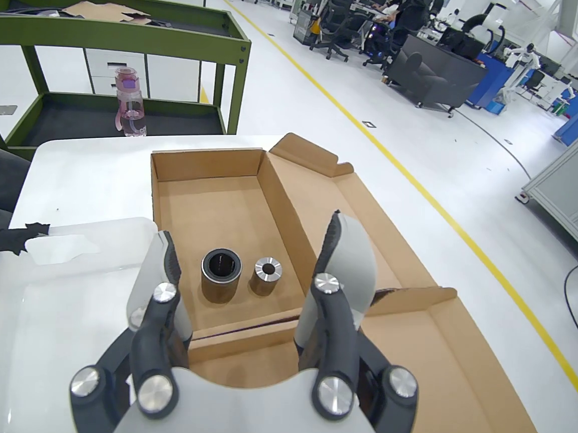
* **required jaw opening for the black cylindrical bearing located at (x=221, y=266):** 4.6 centimeters
